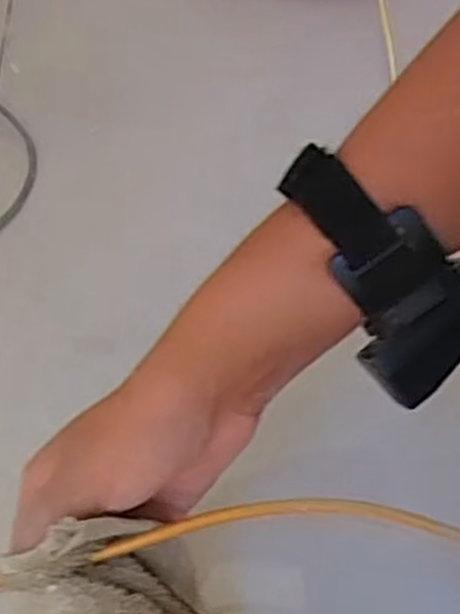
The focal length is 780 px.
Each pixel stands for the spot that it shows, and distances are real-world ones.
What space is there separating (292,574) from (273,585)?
0.013 metres

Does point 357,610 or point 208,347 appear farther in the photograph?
point 357,610

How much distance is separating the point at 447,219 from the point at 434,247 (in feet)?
0.036

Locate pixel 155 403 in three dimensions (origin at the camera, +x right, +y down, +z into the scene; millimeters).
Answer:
(-28, 37, 290)

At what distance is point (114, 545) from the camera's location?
0.987 feet

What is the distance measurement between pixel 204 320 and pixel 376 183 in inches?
3.09

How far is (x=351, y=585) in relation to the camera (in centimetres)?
41.6

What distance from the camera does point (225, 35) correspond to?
668mm

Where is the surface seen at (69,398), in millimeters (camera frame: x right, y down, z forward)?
(-96, 55, 454)

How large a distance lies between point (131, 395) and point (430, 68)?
0.158 metres

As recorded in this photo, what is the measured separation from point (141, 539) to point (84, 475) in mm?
42

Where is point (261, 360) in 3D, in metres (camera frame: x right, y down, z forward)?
(0.012, 0.021, 0.300)

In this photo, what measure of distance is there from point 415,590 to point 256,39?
1.490ft

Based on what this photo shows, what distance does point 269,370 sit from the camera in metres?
0.304

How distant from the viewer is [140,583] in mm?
304

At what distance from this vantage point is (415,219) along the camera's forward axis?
288 mm

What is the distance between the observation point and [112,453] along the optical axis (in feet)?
0.933

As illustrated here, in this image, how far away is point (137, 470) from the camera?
284 mm

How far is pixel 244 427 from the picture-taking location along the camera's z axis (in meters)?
0.314
